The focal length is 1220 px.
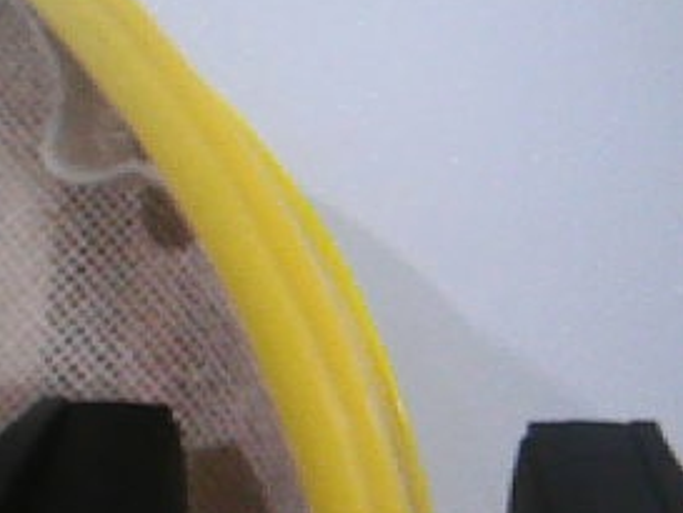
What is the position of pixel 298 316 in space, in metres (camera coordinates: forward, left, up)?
(0.104, 0.004, -0.005)

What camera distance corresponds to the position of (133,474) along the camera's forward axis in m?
0.10

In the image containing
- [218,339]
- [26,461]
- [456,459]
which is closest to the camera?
[26,461]

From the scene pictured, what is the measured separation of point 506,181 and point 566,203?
0.01m

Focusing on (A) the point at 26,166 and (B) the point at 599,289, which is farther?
(B) the point at 599,289

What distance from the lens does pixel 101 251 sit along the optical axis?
0.14 meters

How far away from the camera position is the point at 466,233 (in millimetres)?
233

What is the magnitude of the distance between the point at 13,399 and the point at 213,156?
52 mm

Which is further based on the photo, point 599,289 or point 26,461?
point 599,289

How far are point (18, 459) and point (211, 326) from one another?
41mm

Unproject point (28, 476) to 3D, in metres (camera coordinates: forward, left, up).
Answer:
(0.097, 0.024, -0.017)

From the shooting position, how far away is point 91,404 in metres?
0.11

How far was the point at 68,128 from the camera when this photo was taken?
0.14 metres

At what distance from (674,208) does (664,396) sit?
0.117 ft

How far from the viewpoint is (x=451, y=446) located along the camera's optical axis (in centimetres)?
22.6

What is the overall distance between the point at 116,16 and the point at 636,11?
0.15 m

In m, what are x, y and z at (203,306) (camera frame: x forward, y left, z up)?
(0.138, 0.015, -0.006)

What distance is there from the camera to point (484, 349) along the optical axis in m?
0.23

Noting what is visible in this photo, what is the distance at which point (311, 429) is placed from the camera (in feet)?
0.35

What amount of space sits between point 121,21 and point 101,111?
2.2 cm

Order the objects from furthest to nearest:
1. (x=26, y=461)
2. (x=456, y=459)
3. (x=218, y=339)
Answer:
(x=456, y=459)
(x=218, y=339)
(x=26, y=461)

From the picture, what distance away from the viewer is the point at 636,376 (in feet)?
0.75

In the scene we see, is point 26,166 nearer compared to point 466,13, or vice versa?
point 26,166
